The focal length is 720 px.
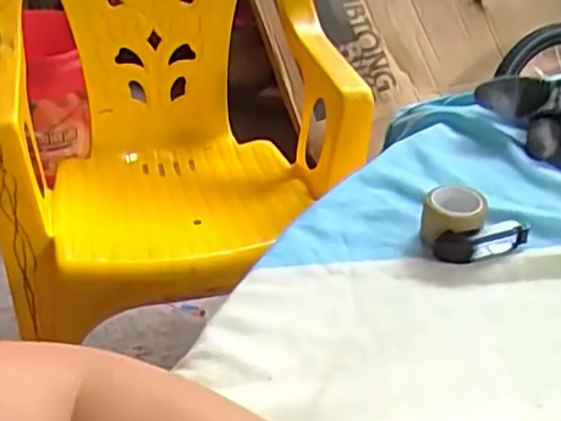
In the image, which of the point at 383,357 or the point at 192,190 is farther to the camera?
the point at 192,190

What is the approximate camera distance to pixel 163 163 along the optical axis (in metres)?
1.37

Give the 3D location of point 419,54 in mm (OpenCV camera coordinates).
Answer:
(387, -433, 2025)

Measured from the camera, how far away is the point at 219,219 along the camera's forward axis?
1299mm

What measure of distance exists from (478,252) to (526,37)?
5.551ft

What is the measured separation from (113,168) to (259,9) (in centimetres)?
94.0

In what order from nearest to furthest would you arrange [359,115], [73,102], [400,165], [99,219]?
[400,165], [359,115], [99,219], [73,102]

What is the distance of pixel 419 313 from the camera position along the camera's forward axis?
14.80 inches

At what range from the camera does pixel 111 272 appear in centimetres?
107.9

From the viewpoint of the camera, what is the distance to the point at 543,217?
44.0cm

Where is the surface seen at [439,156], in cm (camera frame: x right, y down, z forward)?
(11.3, -3.9, 51.7)

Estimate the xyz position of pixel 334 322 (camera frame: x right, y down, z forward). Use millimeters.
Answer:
(27, 57, 368)

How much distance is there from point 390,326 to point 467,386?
47mm

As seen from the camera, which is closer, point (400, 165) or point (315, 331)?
point (315, 331)

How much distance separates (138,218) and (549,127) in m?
0.90

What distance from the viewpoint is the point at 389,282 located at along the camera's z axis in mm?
399

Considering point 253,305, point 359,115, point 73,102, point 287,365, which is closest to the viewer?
point 287,365

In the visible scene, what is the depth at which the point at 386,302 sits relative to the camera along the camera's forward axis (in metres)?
0.38

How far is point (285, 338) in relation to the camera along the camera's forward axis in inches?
14.22

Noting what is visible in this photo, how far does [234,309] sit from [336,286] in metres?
0.06

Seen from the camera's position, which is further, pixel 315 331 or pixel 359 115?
pixel 359 115

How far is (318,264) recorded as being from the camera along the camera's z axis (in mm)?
409

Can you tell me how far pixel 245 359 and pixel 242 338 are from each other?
13 mm
